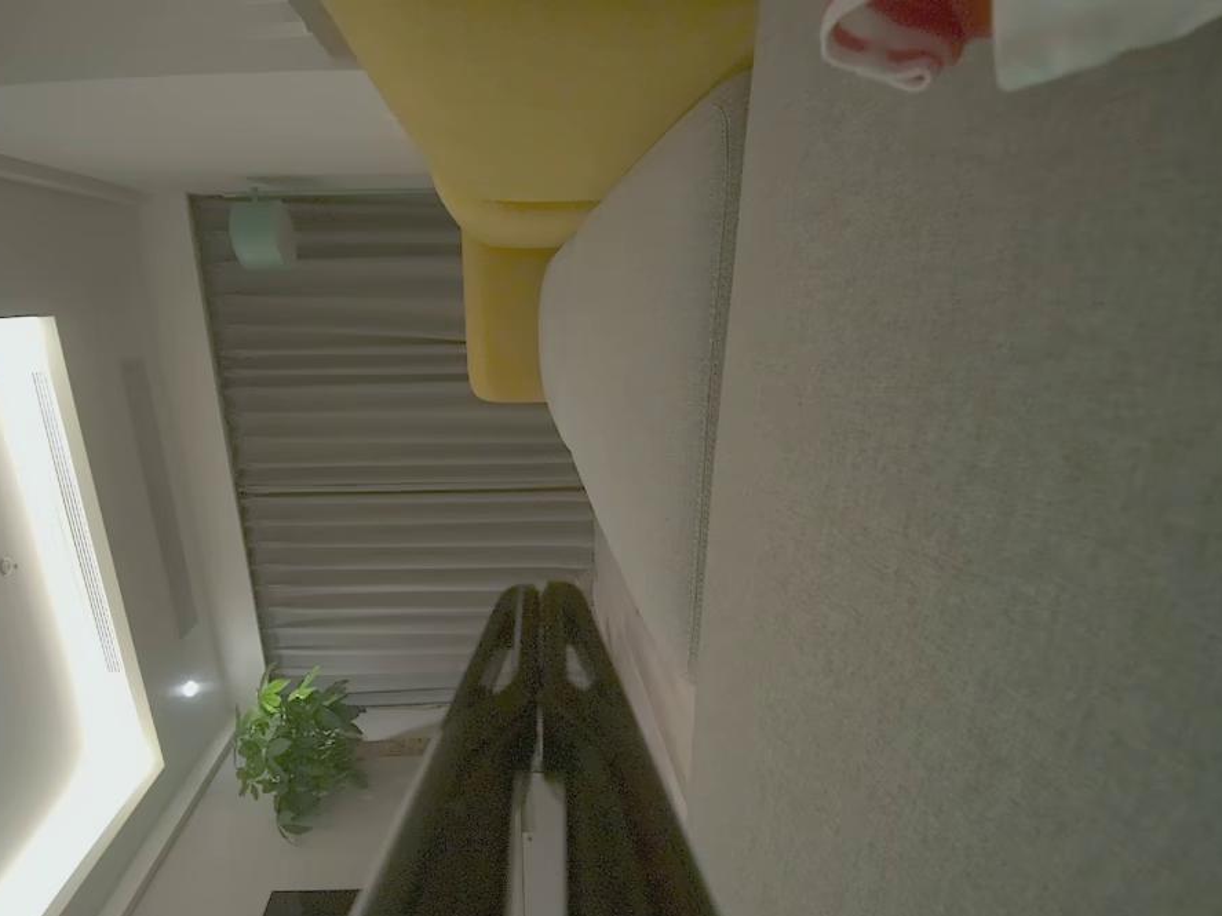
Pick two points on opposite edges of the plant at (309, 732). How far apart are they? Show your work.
Actual span ≈ 74.7 cm
Edges: (240, 788), (348, 702)
Span in pixels = √((348 − 240)² + (788 − 702)²) = 138 px
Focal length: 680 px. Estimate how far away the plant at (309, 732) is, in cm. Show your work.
Distance = focal length × actual span / span in pixels = 680 × 74.7 / 138 = 368.1 cm
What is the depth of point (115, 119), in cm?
189.1
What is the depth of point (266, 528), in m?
3.953
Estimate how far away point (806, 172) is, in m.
0.268
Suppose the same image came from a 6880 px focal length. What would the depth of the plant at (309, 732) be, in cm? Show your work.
Distance = focal length × actual span / span in pixels = 6880 × 74.7 / 138 = 3724.2 cm
